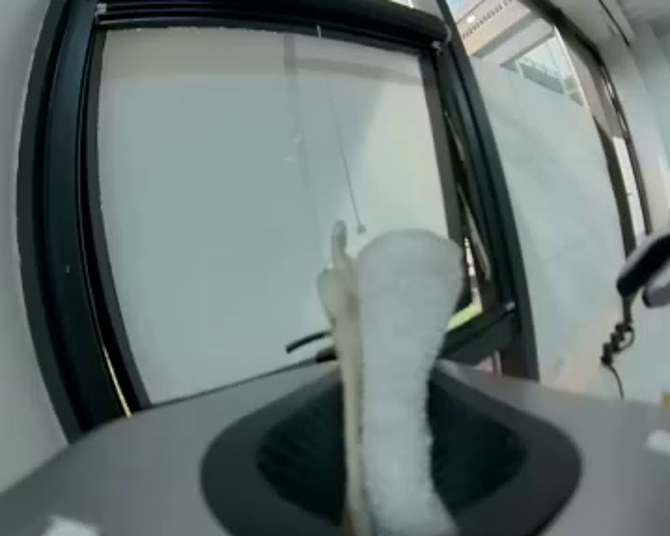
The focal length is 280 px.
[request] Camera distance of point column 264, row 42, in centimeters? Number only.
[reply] 46.6
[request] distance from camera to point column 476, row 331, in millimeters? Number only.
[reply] 579
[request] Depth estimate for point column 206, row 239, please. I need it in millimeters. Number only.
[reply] 470
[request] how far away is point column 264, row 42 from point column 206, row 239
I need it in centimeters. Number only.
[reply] 41.9
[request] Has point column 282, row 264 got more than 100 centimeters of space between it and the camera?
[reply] No
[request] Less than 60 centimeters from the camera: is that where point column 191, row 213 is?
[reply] Yes
